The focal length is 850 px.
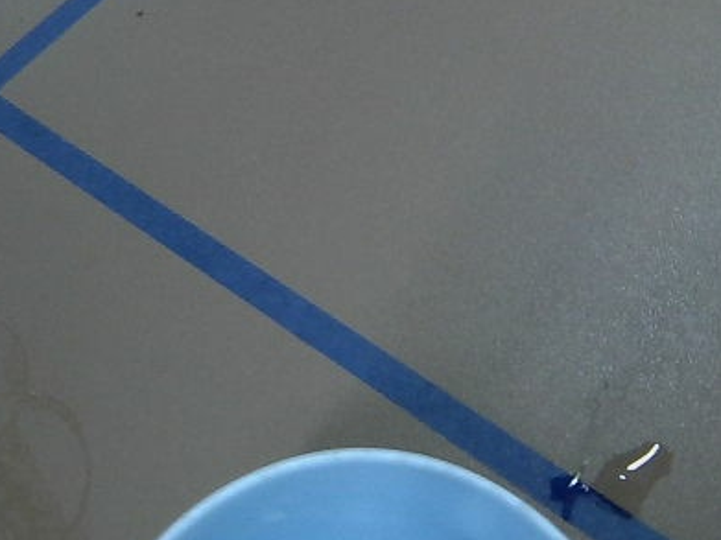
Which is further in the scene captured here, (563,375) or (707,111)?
(707,111)

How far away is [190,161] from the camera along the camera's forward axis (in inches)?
9.87

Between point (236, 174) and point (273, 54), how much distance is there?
4.7 centimetres

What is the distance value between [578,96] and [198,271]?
126mm

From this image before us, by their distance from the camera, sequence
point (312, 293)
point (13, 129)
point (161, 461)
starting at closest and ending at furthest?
point (161, 461)
point (312, 293)
point (13, 129)

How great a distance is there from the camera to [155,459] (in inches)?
8.26

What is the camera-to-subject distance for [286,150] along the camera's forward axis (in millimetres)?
252

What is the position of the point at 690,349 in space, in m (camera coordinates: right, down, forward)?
(0.084, 0.020, 0.224)

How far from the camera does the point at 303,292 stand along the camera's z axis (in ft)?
0.76

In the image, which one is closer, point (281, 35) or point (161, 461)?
point (161, 461)

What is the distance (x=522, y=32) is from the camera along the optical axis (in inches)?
10.74

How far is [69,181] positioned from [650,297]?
0.17 metres

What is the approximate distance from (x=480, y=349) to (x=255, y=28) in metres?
0.13

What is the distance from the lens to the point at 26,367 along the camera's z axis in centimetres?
22.1

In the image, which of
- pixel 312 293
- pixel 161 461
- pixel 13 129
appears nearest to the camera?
pixel 161 461

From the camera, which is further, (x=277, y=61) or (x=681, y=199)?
(x=277, y=61)

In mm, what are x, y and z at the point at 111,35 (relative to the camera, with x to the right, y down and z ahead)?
(-82, -77, 274)

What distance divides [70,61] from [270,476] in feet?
0.62

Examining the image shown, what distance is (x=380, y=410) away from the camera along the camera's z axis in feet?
0.71

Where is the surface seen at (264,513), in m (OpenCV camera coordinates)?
(-0.016, 0.040, 0.139)

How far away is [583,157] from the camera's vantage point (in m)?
0.25

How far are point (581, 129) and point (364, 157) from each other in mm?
65

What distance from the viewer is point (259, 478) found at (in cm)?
12.9
